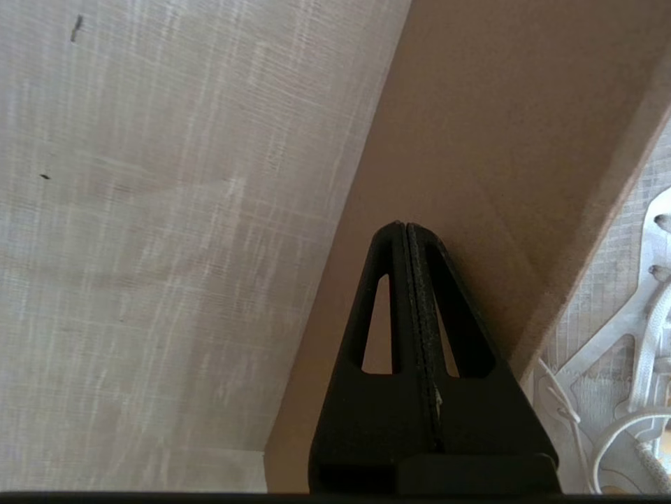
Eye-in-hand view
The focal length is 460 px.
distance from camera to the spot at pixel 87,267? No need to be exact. 0.22 metres
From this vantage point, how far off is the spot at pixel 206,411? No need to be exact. 0.28 metres
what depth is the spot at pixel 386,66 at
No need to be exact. 0.21 metres
